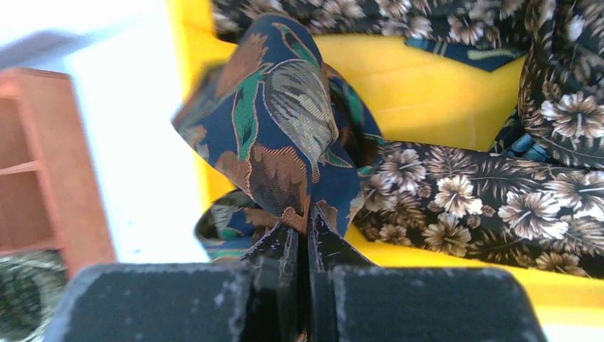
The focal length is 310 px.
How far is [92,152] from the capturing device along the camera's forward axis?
32.4cm

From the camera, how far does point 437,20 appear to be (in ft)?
0.639

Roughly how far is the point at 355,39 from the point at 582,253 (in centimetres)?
18.8

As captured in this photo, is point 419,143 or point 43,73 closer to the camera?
point 419,143

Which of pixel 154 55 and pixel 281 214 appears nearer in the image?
pixel 281 214

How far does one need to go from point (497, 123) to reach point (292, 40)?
14.8 centimetres

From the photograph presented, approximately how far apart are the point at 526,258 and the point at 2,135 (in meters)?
0.488

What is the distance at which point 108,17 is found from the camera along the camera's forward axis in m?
0.280

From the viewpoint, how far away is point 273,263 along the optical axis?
7.8 centimetres

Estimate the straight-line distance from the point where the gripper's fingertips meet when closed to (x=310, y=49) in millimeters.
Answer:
78

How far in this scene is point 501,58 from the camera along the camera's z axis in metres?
0.191

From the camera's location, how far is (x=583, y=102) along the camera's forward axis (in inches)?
5.31

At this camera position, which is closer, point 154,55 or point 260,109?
point 260,109

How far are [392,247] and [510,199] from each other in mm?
85

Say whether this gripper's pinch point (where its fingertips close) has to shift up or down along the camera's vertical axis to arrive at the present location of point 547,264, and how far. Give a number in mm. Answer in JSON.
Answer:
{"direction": "down", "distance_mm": 36}

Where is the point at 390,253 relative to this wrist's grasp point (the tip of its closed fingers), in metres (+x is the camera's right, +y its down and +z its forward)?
(0.063, 0.042, 0.074)

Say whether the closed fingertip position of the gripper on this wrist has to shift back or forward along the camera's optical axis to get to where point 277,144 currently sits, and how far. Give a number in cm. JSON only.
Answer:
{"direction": "back", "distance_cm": 2.9}

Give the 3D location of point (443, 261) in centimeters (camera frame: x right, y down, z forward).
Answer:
(9.4, 6.1, 20.6)

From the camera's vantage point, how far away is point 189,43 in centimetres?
20.4

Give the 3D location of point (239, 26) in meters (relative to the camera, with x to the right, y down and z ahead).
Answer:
(-0.046, -0.103, 0.217)

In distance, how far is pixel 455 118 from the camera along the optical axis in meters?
0.208

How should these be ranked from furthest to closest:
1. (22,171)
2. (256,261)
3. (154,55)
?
(22,171)
(154,55)
(256,261)

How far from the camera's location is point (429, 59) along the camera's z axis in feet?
0.682

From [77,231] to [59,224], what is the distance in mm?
19

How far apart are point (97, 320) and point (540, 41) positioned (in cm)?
19.1

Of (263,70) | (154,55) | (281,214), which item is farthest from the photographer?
(154,55)

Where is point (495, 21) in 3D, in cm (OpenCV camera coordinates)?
(11.7, -9.2, 18.5)
